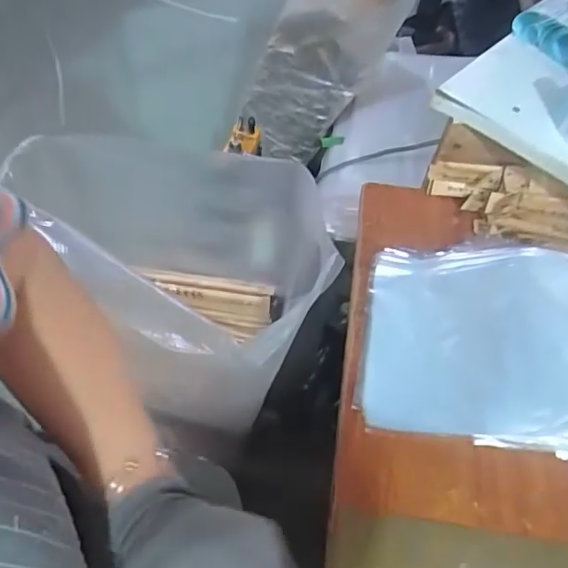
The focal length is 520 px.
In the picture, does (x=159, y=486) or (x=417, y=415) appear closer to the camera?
(x=159, y=486)

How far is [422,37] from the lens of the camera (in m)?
1.206

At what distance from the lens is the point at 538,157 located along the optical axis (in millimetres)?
522

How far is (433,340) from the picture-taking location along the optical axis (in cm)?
51.2

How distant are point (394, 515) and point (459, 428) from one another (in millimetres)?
95

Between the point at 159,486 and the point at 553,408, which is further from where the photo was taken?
the point at 553,408

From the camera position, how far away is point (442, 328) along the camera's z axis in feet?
1.692

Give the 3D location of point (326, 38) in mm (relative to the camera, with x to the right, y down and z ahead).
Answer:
(67, -384, 834)

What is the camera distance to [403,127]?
0.952 metres

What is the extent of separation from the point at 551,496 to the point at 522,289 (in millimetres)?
187

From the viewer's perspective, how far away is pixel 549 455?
467 mm

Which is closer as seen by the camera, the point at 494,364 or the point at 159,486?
the point at 159,486

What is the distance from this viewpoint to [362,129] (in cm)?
97.9

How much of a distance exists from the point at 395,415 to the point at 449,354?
80 mm

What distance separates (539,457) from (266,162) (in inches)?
14.29

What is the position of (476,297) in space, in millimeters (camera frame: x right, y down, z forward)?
(190, 15, 521)

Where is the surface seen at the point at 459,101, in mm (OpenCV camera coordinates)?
(182, -188, 553)

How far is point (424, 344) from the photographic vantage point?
0.512 meters

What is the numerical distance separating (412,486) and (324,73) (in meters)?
0.706

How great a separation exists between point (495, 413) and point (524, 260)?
15.7 cm

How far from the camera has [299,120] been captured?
102.2cm
